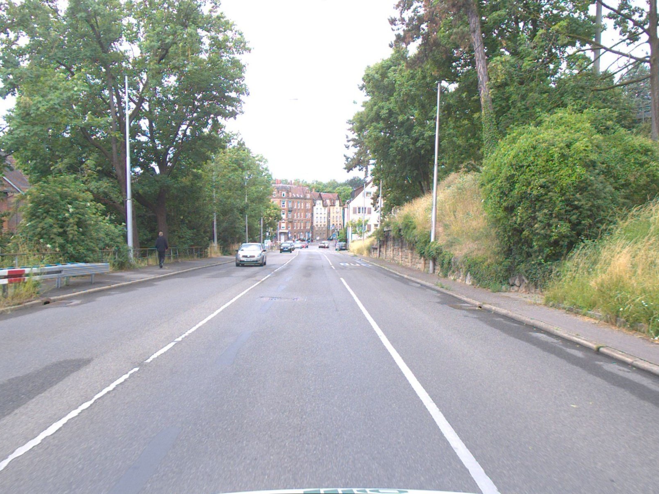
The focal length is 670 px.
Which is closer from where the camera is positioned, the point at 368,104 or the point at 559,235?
the point at 559,235

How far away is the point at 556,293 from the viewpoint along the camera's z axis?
631 inches

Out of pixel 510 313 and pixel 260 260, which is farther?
pixel 260 260

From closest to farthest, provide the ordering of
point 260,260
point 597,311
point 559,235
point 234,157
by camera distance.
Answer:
1. point 597,311
2. point 559,235
3. point 260,260
4. point 234,157

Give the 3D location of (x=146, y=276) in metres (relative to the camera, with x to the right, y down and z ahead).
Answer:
(-7.54, 1.17, 27.33)

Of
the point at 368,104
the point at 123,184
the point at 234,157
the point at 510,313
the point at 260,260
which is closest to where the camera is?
the point at 510,313

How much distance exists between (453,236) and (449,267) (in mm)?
1598

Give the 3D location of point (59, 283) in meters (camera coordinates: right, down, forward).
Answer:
(-7.99, 1.04, 19.64)

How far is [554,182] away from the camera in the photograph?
1887 cm

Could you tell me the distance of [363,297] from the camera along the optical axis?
18831 millimetres

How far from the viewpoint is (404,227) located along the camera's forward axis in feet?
137

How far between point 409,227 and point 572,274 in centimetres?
2508

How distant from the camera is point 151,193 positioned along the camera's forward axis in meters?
40.8

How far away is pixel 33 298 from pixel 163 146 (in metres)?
27.1

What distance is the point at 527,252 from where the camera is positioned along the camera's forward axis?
20.7 m

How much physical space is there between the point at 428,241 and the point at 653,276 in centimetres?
2223

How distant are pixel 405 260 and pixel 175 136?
1795 centimetres

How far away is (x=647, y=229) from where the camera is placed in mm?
17584

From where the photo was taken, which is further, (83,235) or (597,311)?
(83,235)

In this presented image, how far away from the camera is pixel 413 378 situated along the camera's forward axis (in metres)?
7.56

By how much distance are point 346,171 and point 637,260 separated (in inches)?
2526

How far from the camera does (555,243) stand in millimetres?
20640

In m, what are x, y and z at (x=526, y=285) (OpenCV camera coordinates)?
(6.13, 1.15, 20.77)
